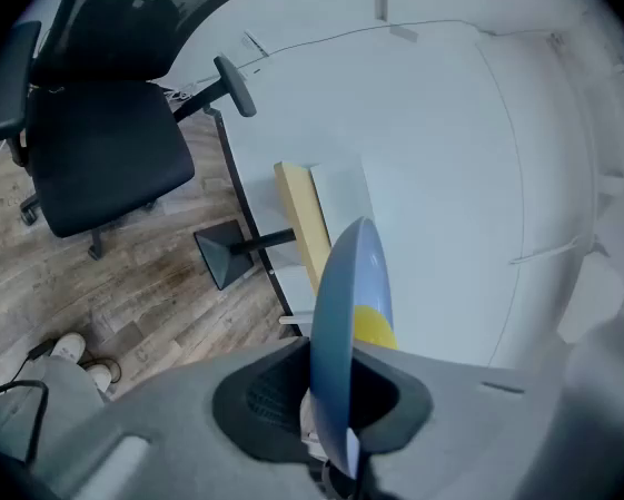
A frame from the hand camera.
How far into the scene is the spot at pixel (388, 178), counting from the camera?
About 95.2 centimeters.
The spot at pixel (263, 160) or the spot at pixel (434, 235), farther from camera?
The spot at pixel (263, 160).
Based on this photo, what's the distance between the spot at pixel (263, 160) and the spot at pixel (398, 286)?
About 138.1 centimeters.
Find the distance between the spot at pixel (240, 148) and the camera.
About 114.1 centimeters.
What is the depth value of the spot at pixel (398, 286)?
About 117.2 centimeters.
